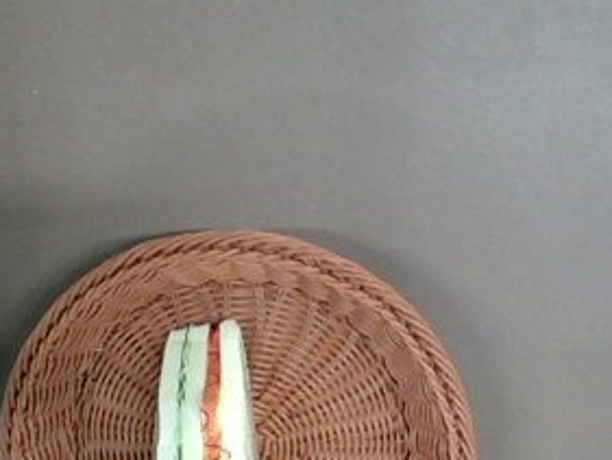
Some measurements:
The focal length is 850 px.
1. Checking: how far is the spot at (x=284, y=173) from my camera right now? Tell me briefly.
It's about 530 millimeters away.
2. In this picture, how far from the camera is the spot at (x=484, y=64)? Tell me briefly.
Approximately 519 millimeters.
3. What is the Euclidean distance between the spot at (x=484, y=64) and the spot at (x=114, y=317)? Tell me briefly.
270 millimeters or so.
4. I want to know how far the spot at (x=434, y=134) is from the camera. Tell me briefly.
Roughly 525 millimeters from the viewpoint.
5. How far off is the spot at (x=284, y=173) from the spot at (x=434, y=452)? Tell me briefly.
That's roughly 196 millimeters.
